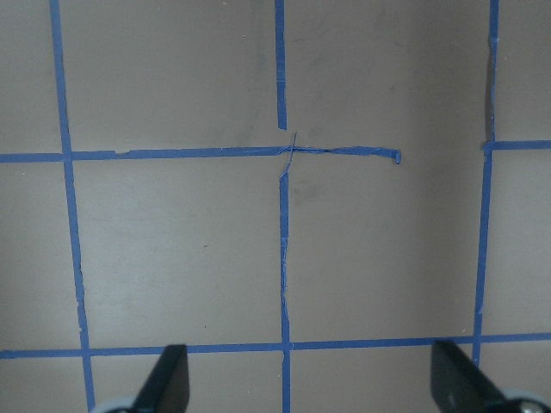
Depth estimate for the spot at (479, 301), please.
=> approximately 49.1 cm
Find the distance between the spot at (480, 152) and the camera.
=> approximately 46.4 cm
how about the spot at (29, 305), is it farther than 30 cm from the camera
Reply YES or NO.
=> YES
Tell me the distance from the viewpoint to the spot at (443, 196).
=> approximately 47.1 cm
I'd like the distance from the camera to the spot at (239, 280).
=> approximately 48.0 cm
